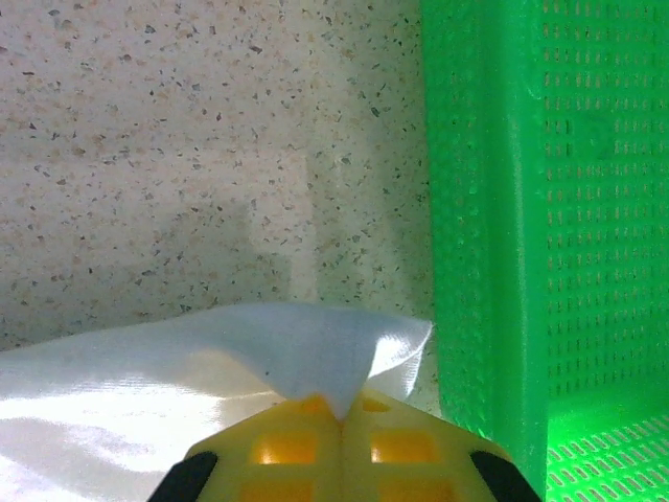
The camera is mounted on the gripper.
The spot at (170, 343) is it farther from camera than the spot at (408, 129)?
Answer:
no
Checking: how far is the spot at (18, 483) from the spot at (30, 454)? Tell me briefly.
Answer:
Around 12 millimeters, point to point.
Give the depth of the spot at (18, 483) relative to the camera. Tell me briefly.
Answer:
Close to 147 millimeters.
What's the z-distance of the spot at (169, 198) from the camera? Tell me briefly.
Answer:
Maybe 164 millimeters.
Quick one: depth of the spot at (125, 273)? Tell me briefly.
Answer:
The depth is 162 millimeters.
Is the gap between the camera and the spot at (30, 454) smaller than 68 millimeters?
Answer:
no
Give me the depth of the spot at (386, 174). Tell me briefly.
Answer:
The depth is 190 millimeters.
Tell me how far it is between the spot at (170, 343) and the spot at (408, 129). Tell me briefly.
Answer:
They're about 138 millimeters apart.
